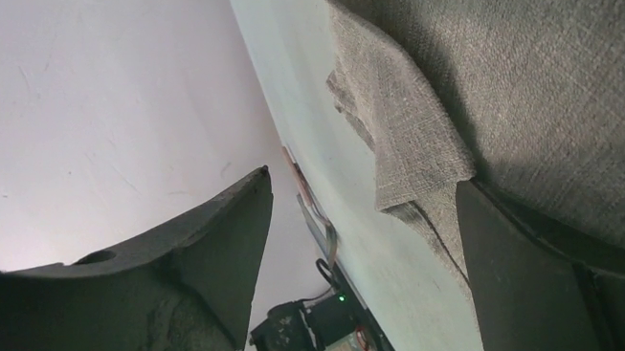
Question: how far from the napkin @ 409,137 are the gripper tips right now
Use inches.
Answer: approx. 0.9 inches

